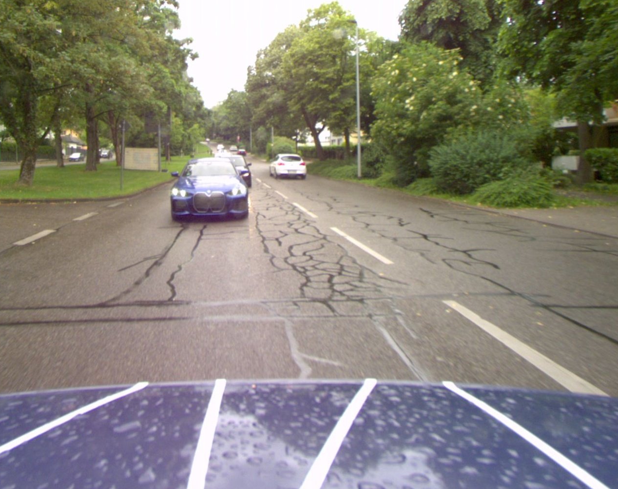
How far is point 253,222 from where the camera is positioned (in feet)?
34.7

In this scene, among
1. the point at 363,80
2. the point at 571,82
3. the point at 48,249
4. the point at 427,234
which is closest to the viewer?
the point at 48,249

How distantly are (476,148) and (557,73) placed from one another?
637 cm

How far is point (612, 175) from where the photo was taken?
53.0 feet

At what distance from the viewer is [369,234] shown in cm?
934

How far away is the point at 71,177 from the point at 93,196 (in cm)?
998

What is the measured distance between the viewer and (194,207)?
31.6 ft

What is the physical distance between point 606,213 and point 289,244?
9.02 m

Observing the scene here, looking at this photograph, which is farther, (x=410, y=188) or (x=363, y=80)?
(x=363, y=80)

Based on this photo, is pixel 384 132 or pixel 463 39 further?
pixel 463 39

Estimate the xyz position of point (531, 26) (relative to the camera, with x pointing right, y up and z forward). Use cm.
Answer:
(822, 826, 1746)

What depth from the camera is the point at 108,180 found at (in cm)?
2289

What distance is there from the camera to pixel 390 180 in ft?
65.7

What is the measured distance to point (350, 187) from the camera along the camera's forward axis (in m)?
20.7

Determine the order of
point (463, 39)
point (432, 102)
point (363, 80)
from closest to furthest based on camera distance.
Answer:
1. point (432, 102)
2. point (463, 39)
3. point (363, 80)

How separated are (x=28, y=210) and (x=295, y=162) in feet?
48.4

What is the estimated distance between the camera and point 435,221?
37.4 ft

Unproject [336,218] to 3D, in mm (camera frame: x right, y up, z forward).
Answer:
(571, 689, 11427)

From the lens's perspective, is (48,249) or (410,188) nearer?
(48,249)

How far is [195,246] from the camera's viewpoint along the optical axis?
7.91 m

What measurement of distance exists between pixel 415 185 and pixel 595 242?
332 inches

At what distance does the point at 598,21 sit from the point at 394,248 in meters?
11.8

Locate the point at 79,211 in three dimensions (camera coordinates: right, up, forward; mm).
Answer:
(-6880, 877, 12289)
